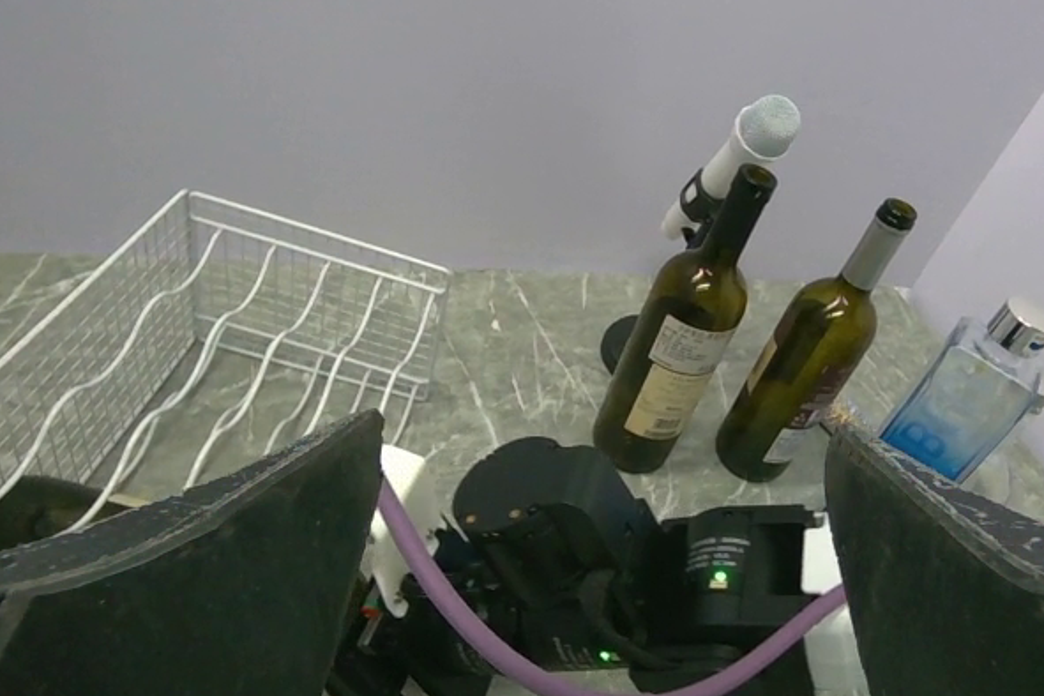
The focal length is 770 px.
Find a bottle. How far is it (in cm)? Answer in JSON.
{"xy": [825, 327], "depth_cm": 61.2}
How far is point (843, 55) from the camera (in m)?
0.795
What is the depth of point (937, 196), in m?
1.000
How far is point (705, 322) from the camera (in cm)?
57.2
